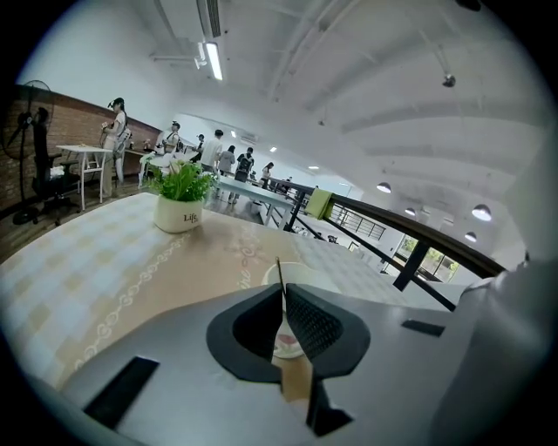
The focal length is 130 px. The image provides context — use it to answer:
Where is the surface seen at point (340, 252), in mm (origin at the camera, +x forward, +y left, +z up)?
(556, -274, -138)

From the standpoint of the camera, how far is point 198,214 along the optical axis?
0.997ft

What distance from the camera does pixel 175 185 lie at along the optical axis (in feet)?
0.74

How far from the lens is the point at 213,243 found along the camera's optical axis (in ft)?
0.93

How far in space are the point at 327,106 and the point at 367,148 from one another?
6.801ft

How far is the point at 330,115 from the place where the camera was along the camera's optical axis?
2.83m

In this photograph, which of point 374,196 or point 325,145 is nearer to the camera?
point 325,145

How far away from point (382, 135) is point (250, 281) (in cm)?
449.4

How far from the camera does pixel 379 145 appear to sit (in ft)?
10.09

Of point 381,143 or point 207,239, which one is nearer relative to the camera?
point 207,239

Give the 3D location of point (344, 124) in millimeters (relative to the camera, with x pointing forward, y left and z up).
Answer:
(2953, -1818, 2757)

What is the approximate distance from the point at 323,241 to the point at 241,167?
98.59 inches

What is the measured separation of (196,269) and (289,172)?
4.49 m

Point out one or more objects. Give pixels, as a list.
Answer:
- spoon (280, 272)

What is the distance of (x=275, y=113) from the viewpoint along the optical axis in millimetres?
2980

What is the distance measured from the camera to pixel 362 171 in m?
4.08

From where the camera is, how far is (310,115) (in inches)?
121.19

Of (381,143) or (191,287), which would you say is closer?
(191,287)
